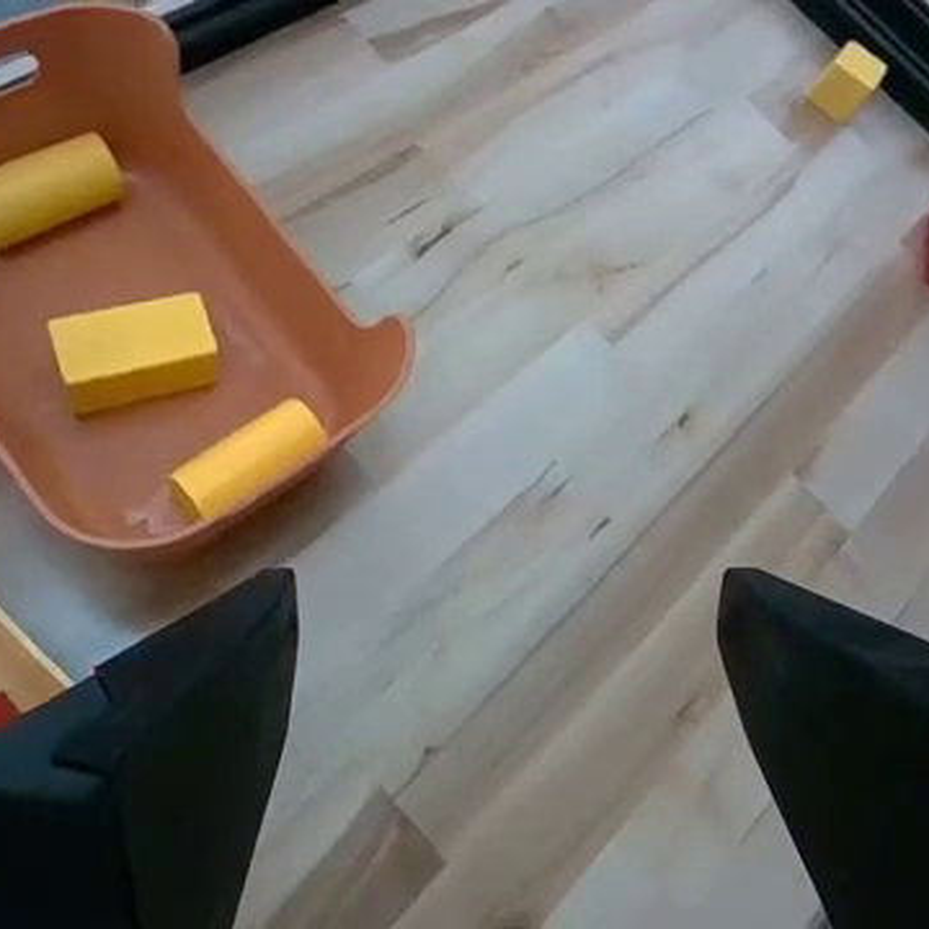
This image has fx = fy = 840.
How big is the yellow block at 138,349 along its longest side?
60 mm

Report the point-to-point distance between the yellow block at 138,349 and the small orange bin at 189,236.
79 mm

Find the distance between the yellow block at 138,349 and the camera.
330 mm

